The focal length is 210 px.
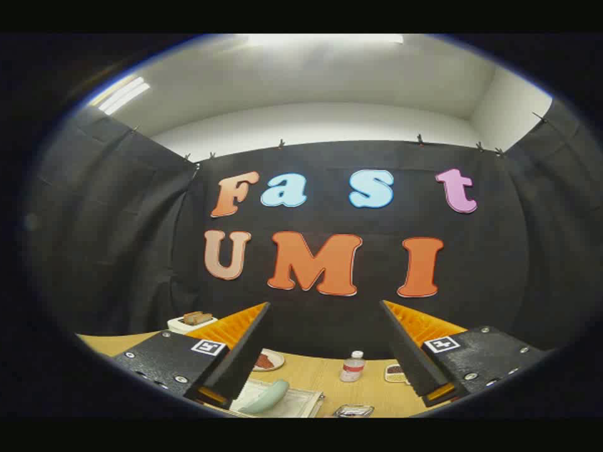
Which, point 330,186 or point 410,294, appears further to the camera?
point 330,186

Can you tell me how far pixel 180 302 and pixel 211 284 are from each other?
0.223 m

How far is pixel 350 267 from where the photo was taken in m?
0.672

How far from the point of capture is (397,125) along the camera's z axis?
111.2 cm

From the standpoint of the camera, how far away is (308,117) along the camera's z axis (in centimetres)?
126.8

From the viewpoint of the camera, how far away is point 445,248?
0.584m

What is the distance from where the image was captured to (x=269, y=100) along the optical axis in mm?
1325

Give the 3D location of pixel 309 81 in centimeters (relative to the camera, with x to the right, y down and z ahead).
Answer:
(2.8, -117.3, 111.0)

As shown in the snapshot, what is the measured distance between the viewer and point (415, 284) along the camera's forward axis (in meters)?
0.591

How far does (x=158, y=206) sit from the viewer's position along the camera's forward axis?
0.884 metres

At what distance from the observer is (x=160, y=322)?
76.7cm

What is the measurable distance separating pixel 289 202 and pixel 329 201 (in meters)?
0.162

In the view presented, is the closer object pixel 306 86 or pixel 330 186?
pixel 330 186

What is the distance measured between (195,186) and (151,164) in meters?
0.320

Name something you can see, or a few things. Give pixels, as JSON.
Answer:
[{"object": "square white-bordered marker", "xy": [208, 346]}]

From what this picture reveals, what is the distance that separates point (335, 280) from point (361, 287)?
0.093 metres

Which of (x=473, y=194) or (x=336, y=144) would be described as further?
(x=336, y=144)

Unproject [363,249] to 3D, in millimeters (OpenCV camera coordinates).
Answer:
(212, 92, 674)
